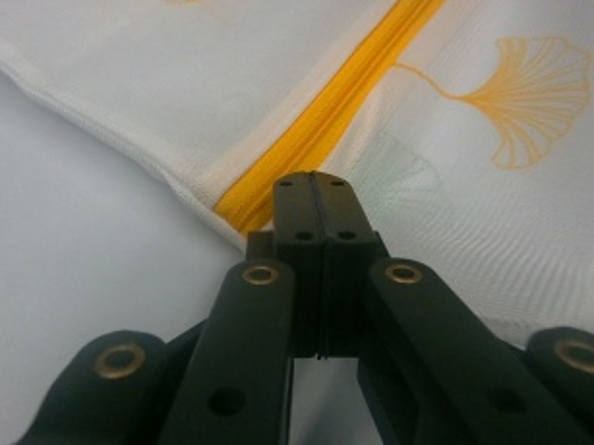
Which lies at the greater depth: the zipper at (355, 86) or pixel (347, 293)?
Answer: the zipper at (355, 86)
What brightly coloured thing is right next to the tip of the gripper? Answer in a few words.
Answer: The yellow zipper strip
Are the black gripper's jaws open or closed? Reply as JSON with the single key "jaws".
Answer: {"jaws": "closed"}
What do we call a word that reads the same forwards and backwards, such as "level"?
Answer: It is called a palindrome.
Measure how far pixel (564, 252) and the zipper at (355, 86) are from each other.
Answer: 7.7cm
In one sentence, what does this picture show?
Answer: A black gripper is over a white mesh fabric item with a yellow zipper strip and a yellow ginkgo leaf print, lying on a pale surface.
